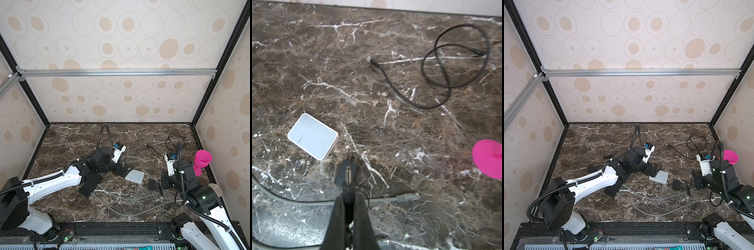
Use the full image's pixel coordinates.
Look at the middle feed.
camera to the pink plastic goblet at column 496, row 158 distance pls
33.8 centimetres
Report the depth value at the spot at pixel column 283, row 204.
26.3 centimetres
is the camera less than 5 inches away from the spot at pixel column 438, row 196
no
